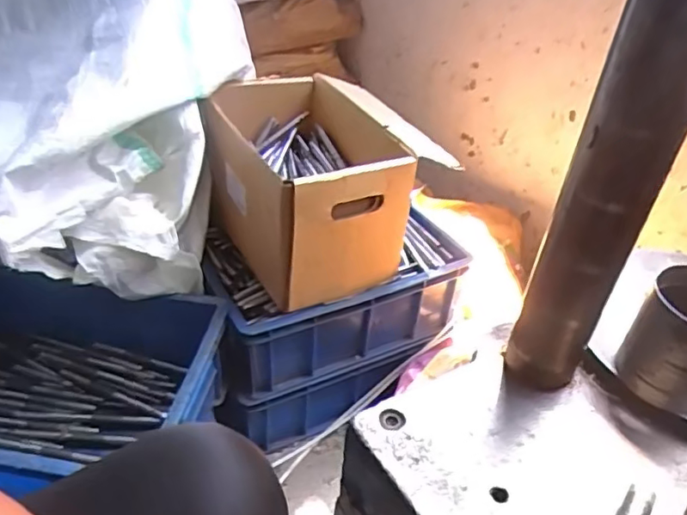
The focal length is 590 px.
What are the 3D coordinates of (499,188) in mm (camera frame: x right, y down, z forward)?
(335, -145, 1259)

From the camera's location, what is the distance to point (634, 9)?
0.352 meters

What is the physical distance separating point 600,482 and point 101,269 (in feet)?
1.862

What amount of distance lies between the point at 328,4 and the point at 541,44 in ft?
1.784

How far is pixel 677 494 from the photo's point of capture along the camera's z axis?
1.369ft

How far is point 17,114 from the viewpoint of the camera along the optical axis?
69.0 cm

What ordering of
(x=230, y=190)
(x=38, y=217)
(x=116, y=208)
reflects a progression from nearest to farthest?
1. (x=38, y=217)
2. (x=116, y=208)
3. (x=230, y=190)

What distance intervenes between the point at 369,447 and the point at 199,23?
72.1cm

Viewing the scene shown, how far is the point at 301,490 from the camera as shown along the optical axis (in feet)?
2.872

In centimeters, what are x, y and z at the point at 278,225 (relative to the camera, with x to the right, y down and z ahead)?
(-7.9, -3.7, 73.1)

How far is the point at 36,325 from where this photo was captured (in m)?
0.827

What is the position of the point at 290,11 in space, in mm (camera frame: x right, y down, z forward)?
(-114, -532, 1340)

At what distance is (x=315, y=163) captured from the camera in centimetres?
90.6

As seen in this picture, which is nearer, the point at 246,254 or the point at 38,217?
the point at 38,217

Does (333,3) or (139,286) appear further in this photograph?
(333,3)

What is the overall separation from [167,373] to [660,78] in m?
0.699

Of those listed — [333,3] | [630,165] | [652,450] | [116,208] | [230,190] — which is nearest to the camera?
[630,165]

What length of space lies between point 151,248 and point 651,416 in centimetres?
55.3

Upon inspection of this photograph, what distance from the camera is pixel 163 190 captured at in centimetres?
72.6

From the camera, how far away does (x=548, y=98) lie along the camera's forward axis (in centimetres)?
114.6

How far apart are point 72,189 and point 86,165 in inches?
1.49

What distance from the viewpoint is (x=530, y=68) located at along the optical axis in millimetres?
1142

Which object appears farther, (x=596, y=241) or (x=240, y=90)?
(x=240, y=90)
